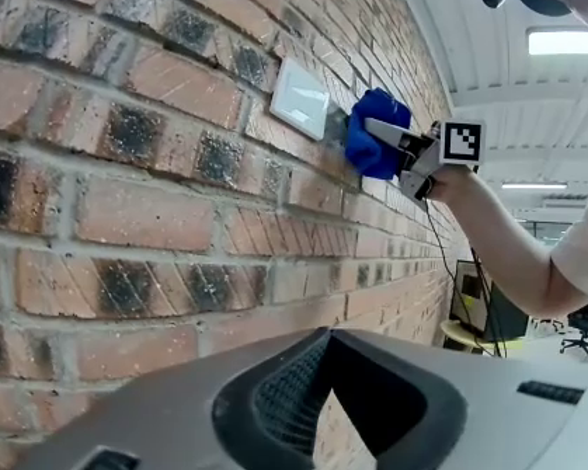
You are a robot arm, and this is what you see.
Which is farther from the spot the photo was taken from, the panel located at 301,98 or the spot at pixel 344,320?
spot at pixel 344,320
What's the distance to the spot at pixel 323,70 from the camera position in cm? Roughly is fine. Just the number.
28
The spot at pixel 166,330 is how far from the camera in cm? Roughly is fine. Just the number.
17
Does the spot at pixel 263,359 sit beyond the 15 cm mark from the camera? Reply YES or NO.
NO
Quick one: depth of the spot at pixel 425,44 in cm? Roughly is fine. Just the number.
78
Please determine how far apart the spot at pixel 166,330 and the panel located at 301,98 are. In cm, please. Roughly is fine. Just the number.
30
